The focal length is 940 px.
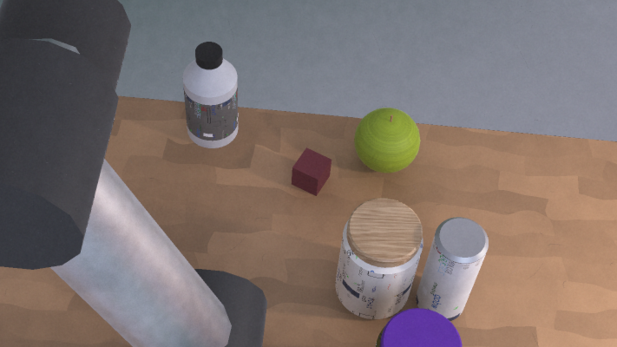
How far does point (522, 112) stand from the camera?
85.98 inches

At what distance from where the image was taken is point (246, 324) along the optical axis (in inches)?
32.80

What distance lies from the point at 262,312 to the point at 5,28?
338mm

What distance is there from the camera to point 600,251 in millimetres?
1068

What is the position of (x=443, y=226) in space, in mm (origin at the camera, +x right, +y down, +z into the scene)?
(132, 52, 916)

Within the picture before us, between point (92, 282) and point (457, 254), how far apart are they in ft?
1.220

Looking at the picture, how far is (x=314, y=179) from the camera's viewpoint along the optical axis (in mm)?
1067

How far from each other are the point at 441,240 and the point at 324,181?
0.740ft

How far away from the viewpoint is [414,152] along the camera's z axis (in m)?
1.080

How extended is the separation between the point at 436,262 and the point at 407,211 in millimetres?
59

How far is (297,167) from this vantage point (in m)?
1.072

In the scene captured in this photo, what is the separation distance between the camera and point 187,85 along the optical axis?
1.053m

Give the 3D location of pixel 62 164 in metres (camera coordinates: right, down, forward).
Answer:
(-0.151, -0.006, 0.579)

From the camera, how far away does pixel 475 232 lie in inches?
36.00

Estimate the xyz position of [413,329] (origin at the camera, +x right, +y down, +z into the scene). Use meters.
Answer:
(0.099, 0.147, 0.880)

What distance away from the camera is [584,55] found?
2300 mm

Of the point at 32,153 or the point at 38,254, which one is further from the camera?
the point at 38,254

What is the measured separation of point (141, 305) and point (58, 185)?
0.171 m

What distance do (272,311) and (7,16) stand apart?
16.99 inches
